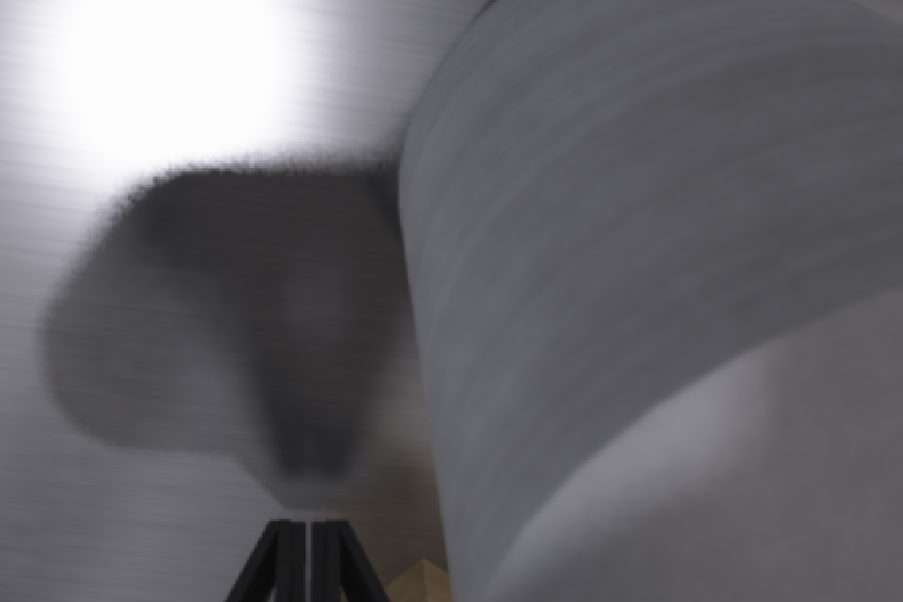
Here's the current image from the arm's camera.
Centering the tool tip on the cylinder at 718,371 calls for a sideways translation of 2.1cm to the right.
Along the tool axis, pixel 396,13 sits beyond the tool tip by 1.1cm.
To be level with pixel 82,554, the gripper must still advance 1.1cm.
